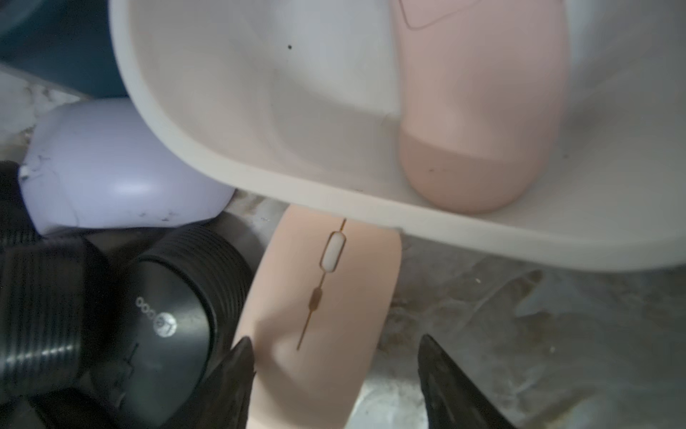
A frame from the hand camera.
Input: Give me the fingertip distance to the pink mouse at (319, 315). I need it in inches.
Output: 0.6 inches
